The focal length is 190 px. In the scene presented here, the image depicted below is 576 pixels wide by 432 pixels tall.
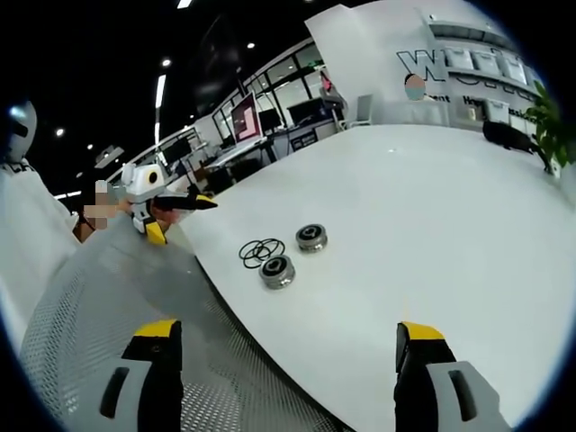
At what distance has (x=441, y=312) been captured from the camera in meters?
0.120

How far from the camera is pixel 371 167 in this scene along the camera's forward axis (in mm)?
422

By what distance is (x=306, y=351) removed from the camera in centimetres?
14.5

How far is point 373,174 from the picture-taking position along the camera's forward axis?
388mm

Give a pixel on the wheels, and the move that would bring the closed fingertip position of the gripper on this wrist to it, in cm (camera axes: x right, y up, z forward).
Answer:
[276, 272], offset (-1.9, 1.6, 8.5)

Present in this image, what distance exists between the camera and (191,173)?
331.6 centimetres

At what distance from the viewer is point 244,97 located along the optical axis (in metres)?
0.729

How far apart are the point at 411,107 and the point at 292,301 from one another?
2021 millimetres

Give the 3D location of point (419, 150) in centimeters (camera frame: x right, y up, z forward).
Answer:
(38.7, 24.0, 43.5)

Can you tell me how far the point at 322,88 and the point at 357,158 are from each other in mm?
2274

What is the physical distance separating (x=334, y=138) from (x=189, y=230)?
803mm

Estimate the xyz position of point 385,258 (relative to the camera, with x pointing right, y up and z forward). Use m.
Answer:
(0.109, -0.031, 0.198)

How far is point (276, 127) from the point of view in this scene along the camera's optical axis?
2.560m

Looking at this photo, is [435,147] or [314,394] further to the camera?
[435,147]

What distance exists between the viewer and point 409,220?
0.231m

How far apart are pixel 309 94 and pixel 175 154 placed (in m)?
2.798

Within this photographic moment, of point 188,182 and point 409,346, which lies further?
point 188,182

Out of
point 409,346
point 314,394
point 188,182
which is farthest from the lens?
point 188,182
